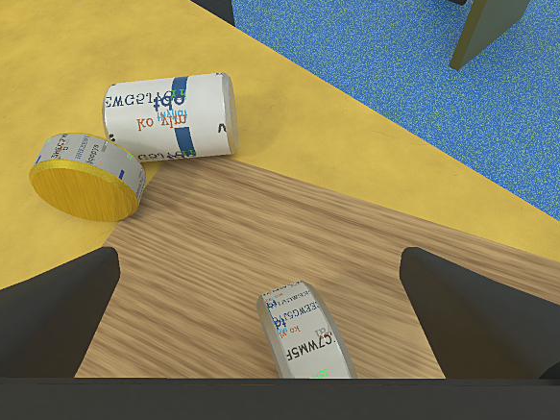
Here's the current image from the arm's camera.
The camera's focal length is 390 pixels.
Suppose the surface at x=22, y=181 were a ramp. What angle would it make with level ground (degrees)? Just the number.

0

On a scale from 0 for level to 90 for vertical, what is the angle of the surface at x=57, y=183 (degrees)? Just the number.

90

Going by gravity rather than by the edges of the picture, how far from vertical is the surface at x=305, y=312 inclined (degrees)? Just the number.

73

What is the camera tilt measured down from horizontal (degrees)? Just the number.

58

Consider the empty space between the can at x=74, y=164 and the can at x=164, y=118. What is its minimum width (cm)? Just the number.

1.5

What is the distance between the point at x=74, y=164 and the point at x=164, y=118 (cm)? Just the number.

8.3

